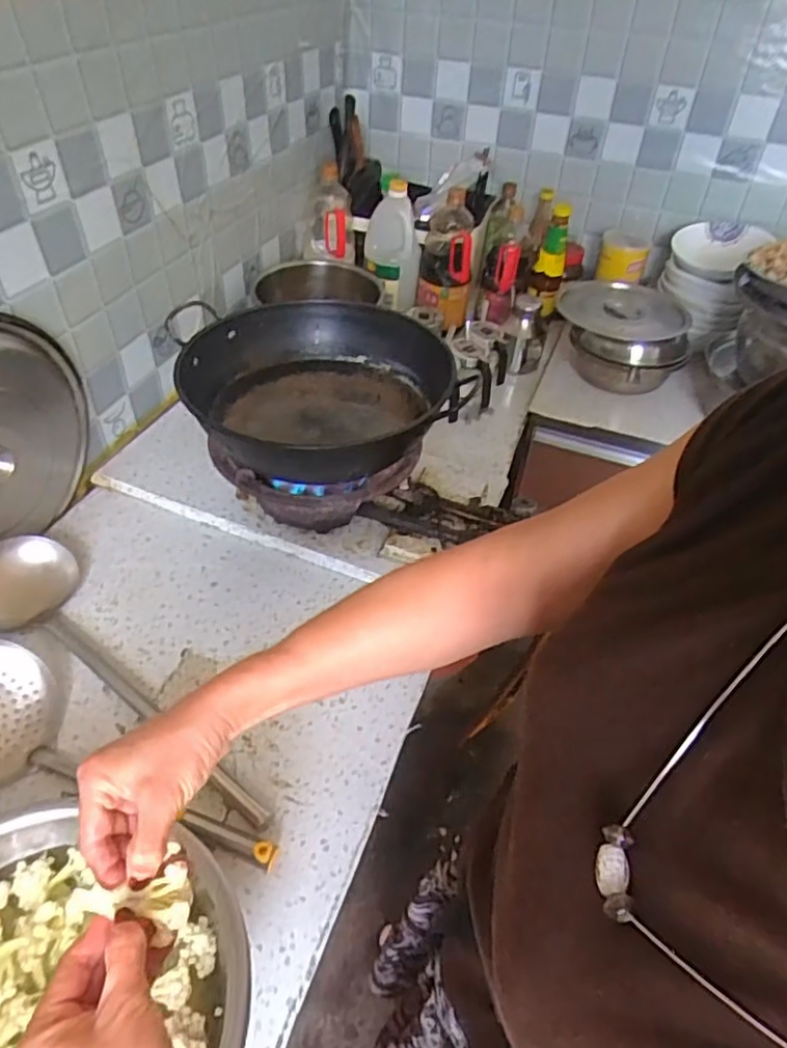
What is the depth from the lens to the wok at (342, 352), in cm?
89.4
